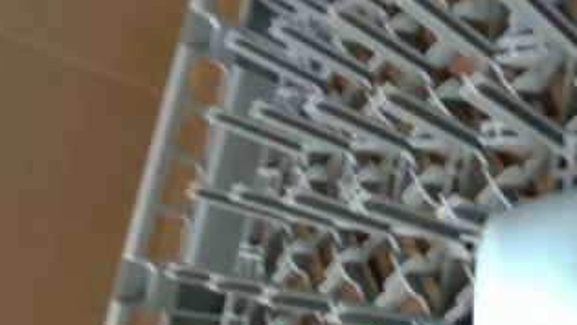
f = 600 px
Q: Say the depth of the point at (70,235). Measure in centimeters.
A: 60.1 centimeters from the camera.
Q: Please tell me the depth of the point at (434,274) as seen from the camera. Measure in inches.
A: I'd estimate 13.0 inches.
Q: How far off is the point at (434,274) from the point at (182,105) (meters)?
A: 0.230 meters
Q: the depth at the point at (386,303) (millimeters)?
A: 346 millimeters or so.
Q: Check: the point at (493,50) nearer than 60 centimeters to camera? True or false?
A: true
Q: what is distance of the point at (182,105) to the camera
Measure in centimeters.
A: I'd estimate 46.2 centimeters.
